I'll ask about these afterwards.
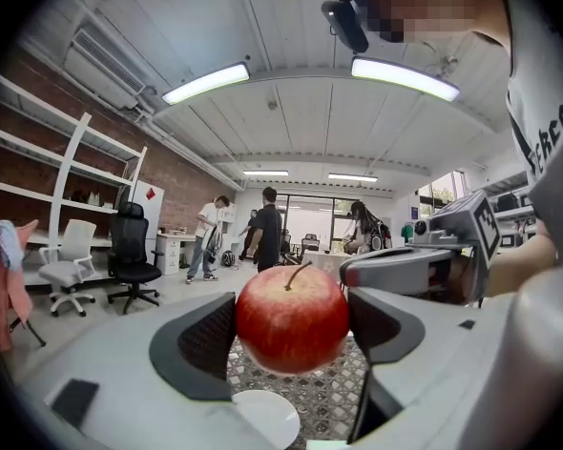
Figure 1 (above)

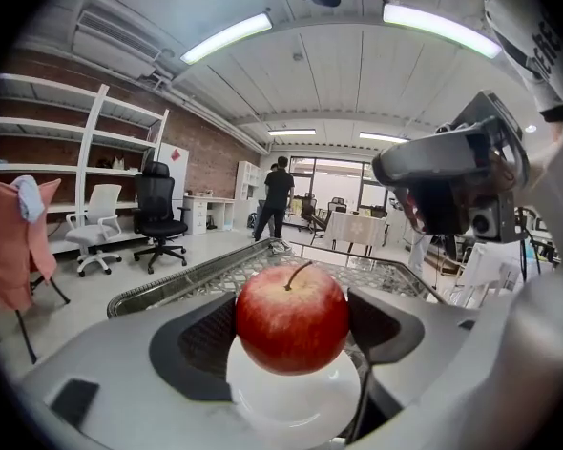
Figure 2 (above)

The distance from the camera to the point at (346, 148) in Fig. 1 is 2.3 metres.
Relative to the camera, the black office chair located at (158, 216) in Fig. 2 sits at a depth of 1.4 metres.
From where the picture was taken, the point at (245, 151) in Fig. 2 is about 4.0 metres away.
